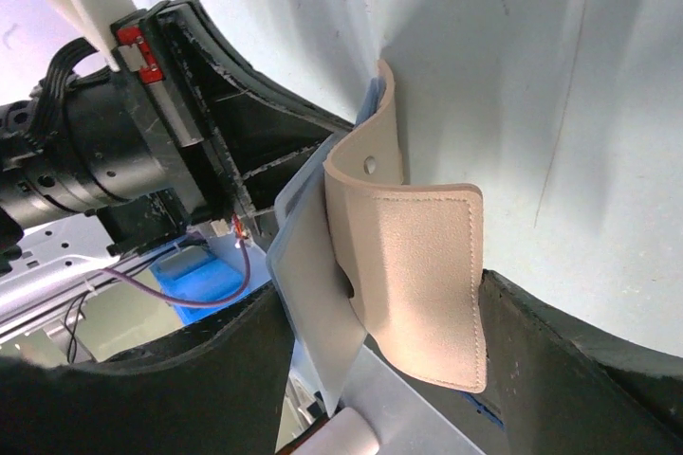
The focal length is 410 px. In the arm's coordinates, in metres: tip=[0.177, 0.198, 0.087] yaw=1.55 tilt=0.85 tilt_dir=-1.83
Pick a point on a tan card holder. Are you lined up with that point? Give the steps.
Tan card holder: pixel (405, 227)
Going straight down, the gripper lands at: (388, 276)
Error right in the image ≈ 0.007 m
Error up in the image ≈ 0.026 m
Image right, in the arm's axes = (cos(yaw), sin(yaw)) = (cos(1.55), sin(1.55)) = (0.021, 1.000)
Image up, in the arm's axes = (-sin(yaw), cos(yaw)) = (-1.000, 0.021)
Move = error right × image right + error up × image up = 0.007 × (0.021, 1.000) + 0.026 × (-1.000, 0.021) = (-0.026, 0.008) m
New position = tip + move = (0.177, 0.198) + (-0.026, 0.008) = (0.151, 0.206) m
Distance to move = √((-0.026)² + 0.008²) = 0.027 m
Lined up (within 0.02 m)? 0.027 ≥ 0.02, so no
